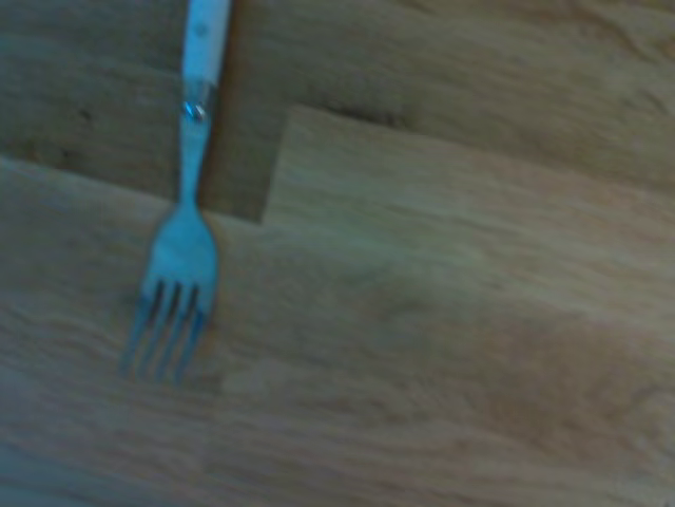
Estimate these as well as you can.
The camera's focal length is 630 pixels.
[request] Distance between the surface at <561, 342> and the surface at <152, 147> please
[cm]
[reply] About 18.1 centimetres.
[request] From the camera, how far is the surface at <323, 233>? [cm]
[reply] About 25.3 centimetres.
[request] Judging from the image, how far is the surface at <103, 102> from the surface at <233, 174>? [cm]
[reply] About 6.3 centimetres.
